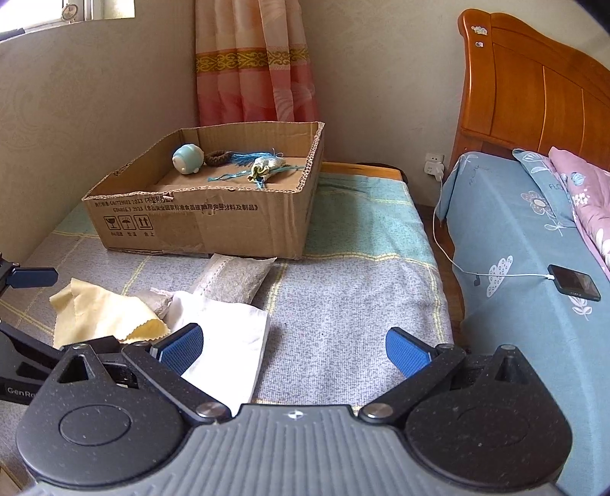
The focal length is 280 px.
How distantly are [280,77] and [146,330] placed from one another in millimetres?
790

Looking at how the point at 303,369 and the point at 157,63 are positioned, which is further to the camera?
the point at 157,63

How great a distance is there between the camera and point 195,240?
0.881 ft

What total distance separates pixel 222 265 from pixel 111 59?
0.54 m

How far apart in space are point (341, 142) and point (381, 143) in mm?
179

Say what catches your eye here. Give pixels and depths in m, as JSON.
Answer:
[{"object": "white cloth", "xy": [225, 335], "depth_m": 0.198}]

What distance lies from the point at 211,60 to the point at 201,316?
0.80 meters

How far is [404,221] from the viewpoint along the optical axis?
31.9 cm

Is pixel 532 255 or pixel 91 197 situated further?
pixel 532 255

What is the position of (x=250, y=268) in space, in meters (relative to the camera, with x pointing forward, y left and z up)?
(0.248, 0.039, -0.006)

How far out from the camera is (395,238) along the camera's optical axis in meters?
0.30

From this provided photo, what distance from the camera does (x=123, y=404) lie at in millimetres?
48

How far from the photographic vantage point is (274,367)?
19.5 centimetres

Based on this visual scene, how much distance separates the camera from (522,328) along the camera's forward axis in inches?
17.02

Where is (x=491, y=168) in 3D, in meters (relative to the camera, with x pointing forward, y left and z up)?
(0.743, -0.653, 0.312)

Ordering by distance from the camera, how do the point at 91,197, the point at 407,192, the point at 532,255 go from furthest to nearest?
the point at 532,255 → the point at 407,192 → the point at 91,197

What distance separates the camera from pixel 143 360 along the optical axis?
0.07 meters

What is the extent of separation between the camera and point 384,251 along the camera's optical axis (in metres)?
0.28
